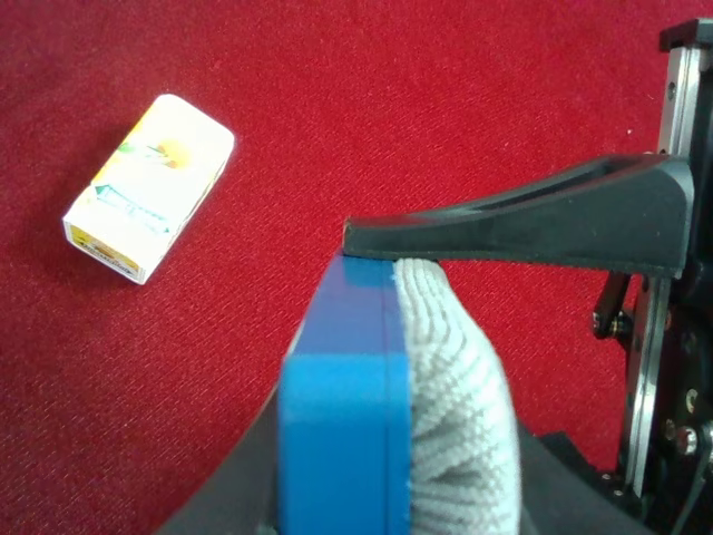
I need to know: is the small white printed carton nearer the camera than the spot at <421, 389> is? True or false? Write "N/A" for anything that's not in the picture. False.
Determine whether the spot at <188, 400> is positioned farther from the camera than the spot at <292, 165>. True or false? False.
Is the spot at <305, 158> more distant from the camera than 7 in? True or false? True.
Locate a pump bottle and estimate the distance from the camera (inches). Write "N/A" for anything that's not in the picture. N/A
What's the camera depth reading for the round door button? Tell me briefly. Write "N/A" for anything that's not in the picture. N/A
